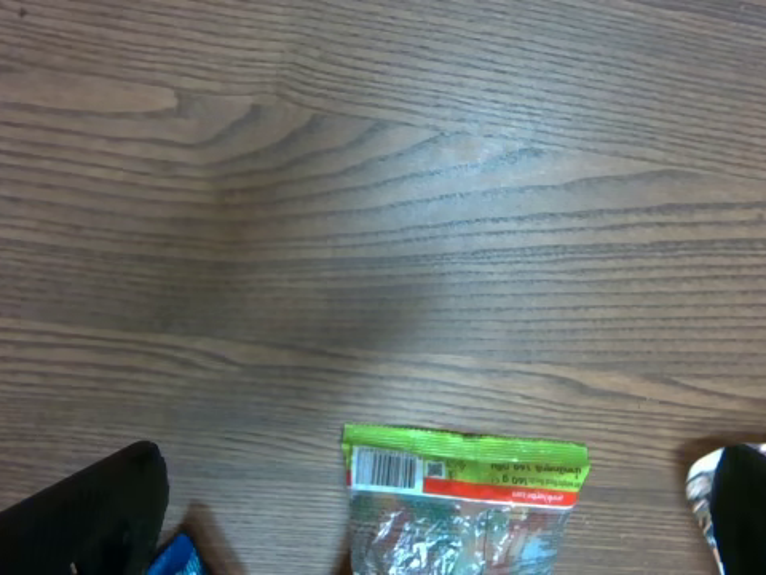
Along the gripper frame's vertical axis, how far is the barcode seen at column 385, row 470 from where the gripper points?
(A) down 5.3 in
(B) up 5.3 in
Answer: A
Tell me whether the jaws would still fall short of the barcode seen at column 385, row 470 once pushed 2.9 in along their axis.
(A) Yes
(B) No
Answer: A
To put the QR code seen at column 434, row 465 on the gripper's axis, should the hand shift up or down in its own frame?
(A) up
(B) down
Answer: B
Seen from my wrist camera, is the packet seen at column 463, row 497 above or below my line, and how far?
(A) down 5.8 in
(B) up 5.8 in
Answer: A
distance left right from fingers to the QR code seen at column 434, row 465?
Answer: right 0.1 in
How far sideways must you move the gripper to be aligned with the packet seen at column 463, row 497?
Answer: right 0.7 in
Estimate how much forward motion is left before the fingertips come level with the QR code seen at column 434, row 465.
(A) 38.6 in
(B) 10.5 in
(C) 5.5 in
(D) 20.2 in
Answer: C
